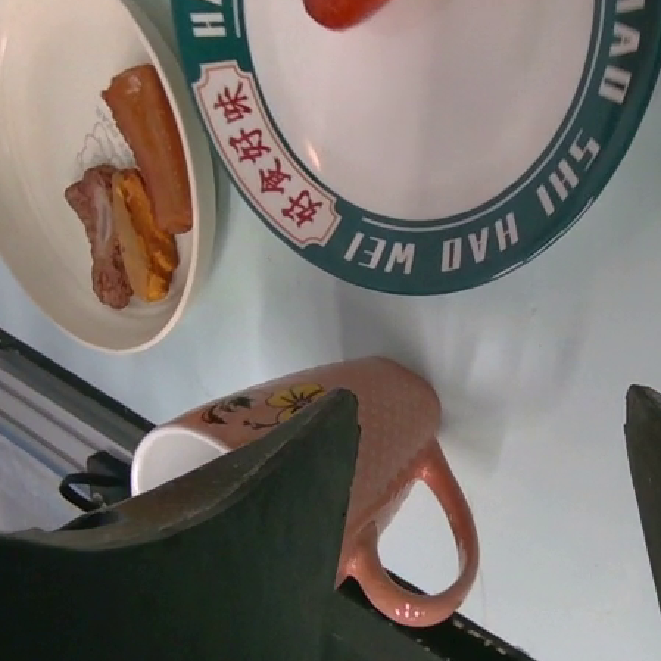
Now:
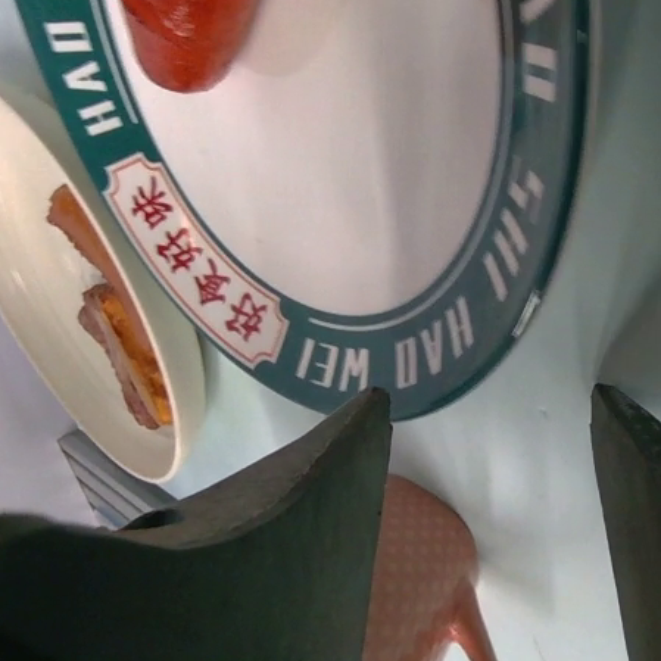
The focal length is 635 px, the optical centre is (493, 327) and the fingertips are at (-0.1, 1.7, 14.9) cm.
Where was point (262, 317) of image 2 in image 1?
[317, 211]
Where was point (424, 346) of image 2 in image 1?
[470, 244]
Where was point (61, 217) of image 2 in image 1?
[114, 95]
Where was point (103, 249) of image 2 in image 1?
[163, 130]
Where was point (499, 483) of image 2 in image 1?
[480, 363]
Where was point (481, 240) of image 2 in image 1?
[536, 177]
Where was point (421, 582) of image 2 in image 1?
[397, 440]
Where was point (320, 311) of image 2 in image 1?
[373, 213]
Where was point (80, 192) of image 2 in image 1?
[167, 78]
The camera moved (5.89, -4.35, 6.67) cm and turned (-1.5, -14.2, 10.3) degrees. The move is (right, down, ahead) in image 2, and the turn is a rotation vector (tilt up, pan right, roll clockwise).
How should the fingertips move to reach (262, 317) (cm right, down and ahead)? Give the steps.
Match in image 1: (317, 211)
Lens distortion: small
Corrected for the turn = (317, 211) rotated by (1.5, 14.2, -10.3) degrees = (459, 217)
Disparity in x = 459 - 262 = 197 px
Pixels from centre = 459 - 493 = -34 px
Depth = (focal length · move right - pixels from centre · move ahead) / disparity = (635 · 5.89 - (-34) · 6.67) / 197 = (3740.15 - (-226.78)) / 197 = 3966.93 / 197 = 20.1 cm
Right of the camera = (x - centre x) · depth / focal length = (262 - 493) · 20.1 / 635 = -7.3 cm
Down from the camera = (y - centre y) · depth / focal length = (317 - 327) · 20.1 / 635 = -0.3 cm
Offset = (right, down, depth) - fingertips = (-7.3, -0.3, 20.1) - (-0.1, 1.7, 14.9) = (-7.2, -2.0, 5.2) cm
Between the fingers? no
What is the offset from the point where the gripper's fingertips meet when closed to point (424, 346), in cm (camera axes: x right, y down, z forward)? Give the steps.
Match in image 1: (470, 244)
Lens distortion: small
Corrected for the turn = (470, 244) rotated by (1.5, 14.2, -10.3) degrees = (612, 216)
Disparity in x = 612 - 424 = 188 px
Pixels from centre = 612 - 493 = 119 px
Depth = (focal length · move right - pixels from centre · move ahead) / disparity = (635 · 5.89 - 119 · 6.67) / 188 = (3740.15 - 793.73) / 188 = 2946.42 / 188 = 15.7 cm
Right of the camera = (x - centre x) · depth / focal length = (424 - 493) · 15.7 / 635 = -1.7 cm
Down from the camera = (y - centre y) · depth / focal length = (346 - 327) · 15.7 / 635 = 0.5 cm
Offset = (right, down, depth) - fingertips = (-1.7, 0.5, 15.7) - (-0.1, 1.7, 14.9) = (-1.6, -1.2, 0.8) cm
Between the fingers? maybe
